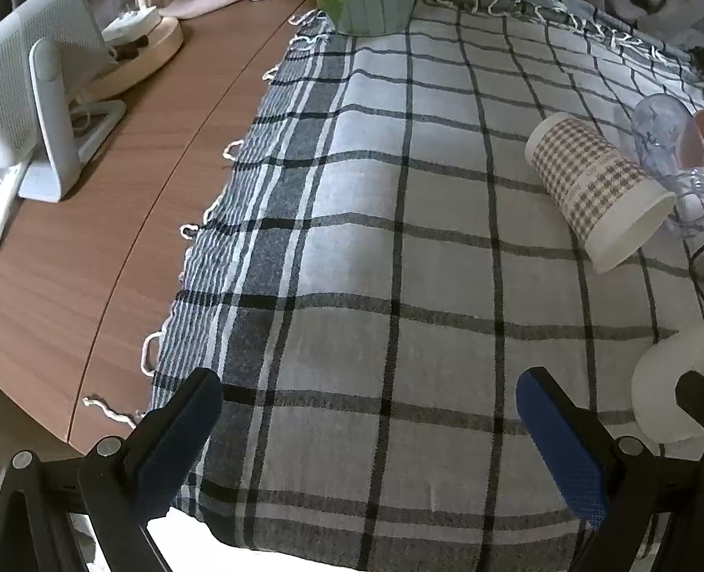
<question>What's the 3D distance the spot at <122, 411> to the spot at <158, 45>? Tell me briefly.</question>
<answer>About 40.3 centimetres, straight-line.</answer>
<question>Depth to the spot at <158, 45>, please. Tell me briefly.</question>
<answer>32.1 centimetres.</answer>
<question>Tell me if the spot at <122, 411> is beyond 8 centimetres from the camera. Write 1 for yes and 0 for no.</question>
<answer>1</answer>
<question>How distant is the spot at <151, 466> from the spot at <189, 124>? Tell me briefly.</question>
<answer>Straight line: 30.7 centimetres.</answer>
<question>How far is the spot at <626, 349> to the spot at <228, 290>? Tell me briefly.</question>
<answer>It comes to 24.7 centimetres.</answer>
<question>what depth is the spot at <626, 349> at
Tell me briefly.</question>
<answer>Approximately 17.4 centimetres.</answer>
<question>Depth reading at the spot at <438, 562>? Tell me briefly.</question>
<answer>Roughly 13.8 centimetres.</answer>
